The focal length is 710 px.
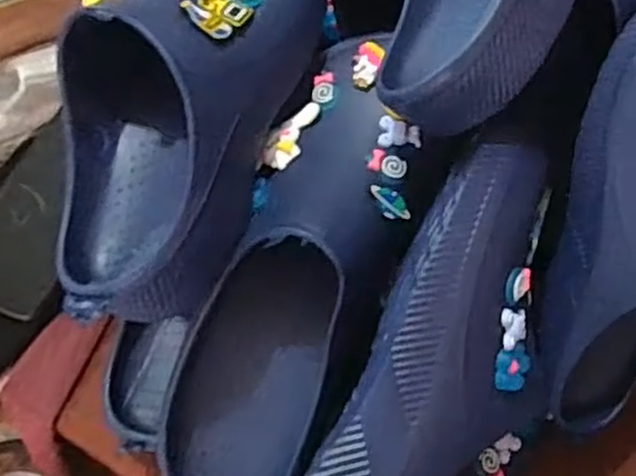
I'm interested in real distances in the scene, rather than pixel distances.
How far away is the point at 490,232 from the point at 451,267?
0.085 ft

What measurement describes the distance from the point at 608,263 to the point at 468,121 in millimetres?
110

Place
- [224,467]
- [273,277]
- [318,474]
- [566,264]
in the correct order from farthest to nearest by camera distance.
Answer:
[273,277] → [224,467] → [566,264] → [318,474]

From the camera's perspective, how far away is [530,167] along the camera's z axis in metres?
0.36

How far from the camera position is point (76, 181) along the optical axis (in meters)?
0.43

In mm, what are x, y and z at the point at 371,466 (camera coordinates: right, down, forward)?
(27, 100, 330)

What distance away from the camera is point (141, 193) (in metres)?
0.44

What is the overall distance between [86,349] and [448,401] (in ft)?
1.10

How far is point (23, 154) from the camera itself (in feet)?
2.05

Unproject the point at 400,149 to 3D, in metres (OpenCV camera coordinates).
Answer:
(0.049, -0.052, 0.413)

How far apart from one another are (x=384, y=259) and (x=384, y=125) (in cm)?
7.9

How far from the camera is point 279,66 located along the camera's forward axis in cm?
41.5

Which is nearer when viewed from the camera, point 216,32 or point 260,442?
point 216,32

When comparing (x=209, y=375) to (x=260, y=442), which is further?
(x=209, y=375)

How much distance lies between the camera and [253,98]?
1.320ft

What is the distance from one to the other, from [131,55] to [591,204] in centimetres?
27.0

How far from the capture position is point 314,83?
441mm

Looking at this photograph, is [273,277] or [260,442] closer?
[260,442]

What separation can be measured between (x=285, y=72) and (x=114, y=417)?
265 millimetres

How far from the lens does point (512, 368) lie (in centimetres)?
35.3

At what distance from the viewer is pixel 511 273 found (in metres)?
0.35

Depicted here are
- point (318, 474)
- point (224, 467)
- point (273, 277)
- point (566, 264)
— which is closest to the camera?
point (318, 474)

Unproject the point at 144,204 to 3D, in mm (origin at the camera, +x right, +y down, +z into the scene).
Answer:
(-92, -21, 439)
